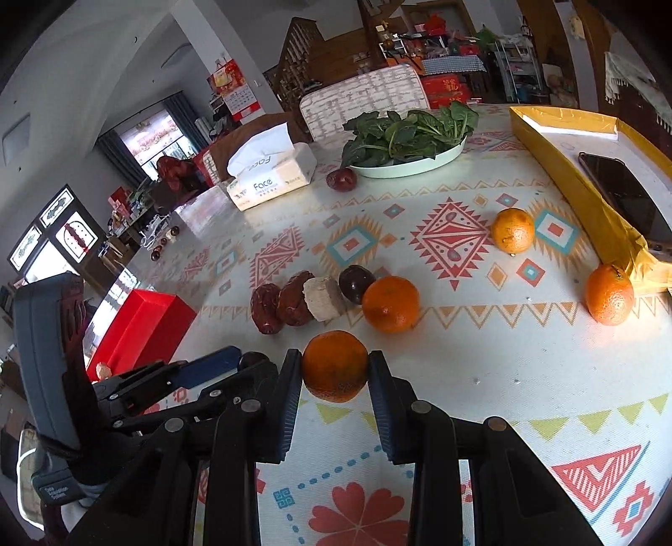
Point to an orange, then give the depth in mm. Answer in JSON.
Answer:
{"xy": [333, 365], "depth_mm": 112}

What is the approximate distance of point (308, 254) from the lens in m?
0.255

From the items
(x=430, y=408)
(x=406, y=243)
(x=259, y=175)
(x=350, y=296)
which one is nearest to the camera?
(x=430, y=408)

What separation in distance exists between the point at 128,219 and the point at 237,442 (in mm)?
4713

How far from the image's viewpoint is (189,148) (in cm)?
525.5

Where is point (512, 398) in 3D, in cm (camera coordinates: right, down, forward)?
(9.3, 5.6, 10.1)

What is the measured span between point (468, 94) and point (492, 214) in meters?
2.547

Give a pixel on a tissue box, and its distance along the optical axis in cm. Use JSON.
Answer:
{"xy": [269, 177], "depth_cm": 37.0}

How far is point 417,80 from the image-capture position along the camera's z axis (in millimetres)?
570

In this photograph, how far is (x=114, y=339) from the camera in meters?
0.341

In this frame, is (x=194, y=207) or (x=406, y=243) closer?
(x=406, y=243)

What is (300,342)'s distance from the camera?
0.612 ft

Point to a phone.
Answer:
[625, 196]

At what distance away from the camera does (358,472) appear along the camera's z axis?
111 mm

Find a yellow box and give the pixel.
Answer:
[545, 155]

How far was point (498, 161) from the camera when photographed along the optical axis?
0.758 feet

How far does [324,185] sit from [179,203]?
11.887 feet

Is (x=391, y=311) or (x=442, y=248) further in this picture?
(x=442, y=248)

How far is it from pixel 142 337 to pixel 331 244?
31.4 cm

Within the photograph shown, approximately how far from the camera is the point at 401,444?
2.45 inches

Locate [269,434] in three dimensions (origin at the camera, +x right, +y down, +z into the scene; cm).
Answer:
(-1.9, 4.4, 6.8)
